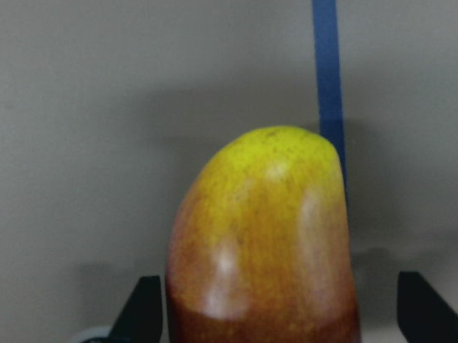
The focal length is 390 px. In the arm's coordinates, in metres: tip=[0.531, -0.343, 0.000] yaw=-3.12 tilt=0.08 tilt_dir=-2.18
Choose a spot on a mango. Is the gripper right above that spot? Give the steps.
Mango: pixel (261, 226)
Spot straight below the gripper: (275, 278)
Gap right in the image ≈ -0.009 m
Gap up in the image ≈ 0.037 m
Image right, in the arm's axes = (cos(yaw), sin(yaw)) = (cos(-3.12), sin(-3.12)) = (-1.000, -0.022)
Image up, in the arm's axes = (-sin(yaw), cos(yaw)) = (0.022, -1.000)
Move = gap right * image right + gap up * image up = -0.009 * (-1.000, -0.022) + 0.037 * (0.022, -1.000) = (0.010, -0.037) m
Goal = tip + move = (0.531, -0.343) + (0.010, -0.037) = (0.541, -0.380) m
Distance to move = sqrt(0.010^2 + (-0.037)^2) = 0.038 m
Lined up (within 0.02 m)? 0.038 >= 0.02, so no
